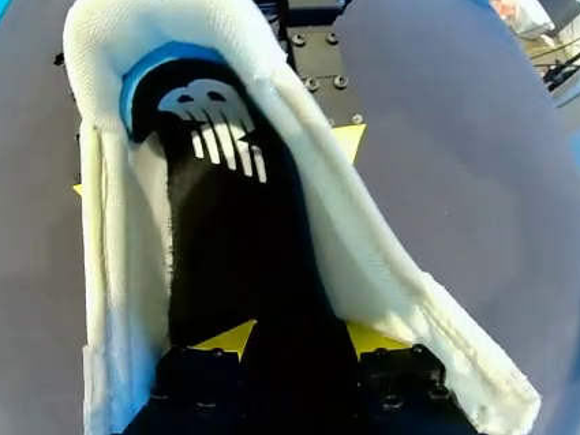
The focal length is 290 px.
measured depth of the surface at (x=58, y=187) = 146 millimetres
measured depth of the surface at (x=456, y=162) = 163 millimetres
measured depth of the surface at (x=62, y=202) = 145 millimetres
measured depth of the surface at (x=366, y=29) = 177 millimetres
